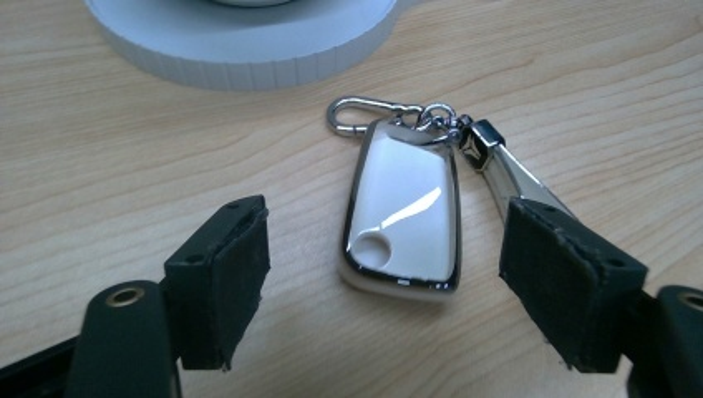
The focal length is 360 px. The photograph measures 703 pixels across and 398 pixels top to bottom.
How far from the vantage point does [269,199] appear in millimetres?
138

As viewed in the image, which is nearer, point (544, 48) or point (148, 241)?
point (148, 241)

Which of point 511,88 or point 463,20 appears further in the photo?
point 463,20

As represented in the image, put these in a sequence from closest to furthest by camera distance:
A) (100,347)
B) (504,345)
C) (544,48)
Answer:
(100,347)
(504,345)
(544,48)

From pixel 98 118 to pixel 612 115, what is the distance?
23.9cm

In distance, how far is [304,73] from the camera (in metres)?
0.168

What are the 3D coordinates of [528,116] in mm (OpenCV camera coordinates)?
(85, -39, 171)

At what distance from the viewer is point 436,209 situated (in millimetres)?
126

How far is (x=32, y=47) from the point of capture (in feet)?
0.562

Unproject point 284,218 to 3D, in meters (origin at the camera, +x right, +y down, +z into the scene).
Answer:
(-0.024, 0.007, 0.134)

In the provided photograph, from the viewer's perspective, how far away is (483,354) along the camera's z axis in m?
0.113

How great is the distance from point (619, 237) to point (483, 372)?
0.080 m

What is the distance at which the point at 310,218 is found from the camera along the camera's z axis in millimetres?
135

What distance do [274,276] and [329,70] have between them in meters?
0.103

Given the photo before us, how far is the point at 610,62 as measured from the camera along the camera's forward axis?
0.199 m

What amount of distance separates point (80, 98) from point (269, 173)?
9.4cm

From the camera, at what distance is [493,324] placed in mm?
119

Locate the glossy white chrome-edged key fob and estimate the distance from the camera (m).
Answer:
(403,213), 0.124 m
